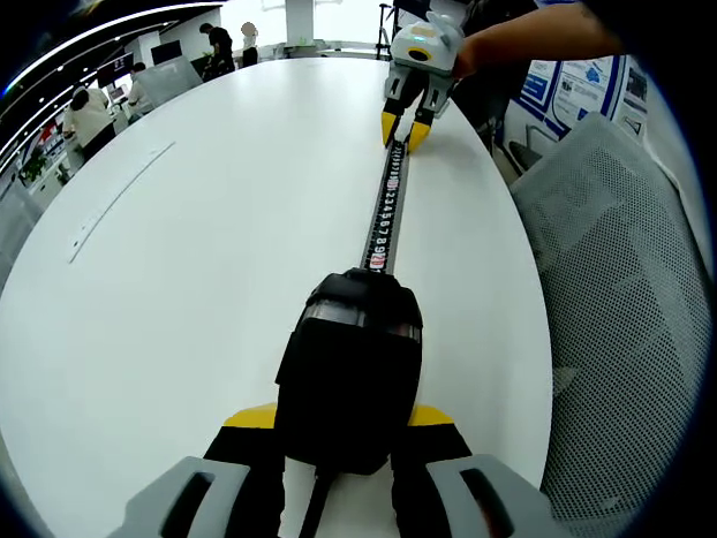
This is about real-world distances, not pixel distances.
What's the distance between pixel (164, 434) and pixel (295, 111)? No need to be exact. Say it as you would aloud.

Five hundred four millimetres.

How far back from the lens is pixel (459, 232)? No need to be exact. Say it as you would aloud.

Two hundred twenty millimetres.

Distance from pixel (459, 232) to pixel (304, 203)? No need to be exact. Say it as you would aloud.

One hundred fifty millimetres.

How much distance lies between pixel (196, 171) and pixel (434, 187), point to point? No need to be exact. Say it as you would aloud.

Three hundred five millimetres.

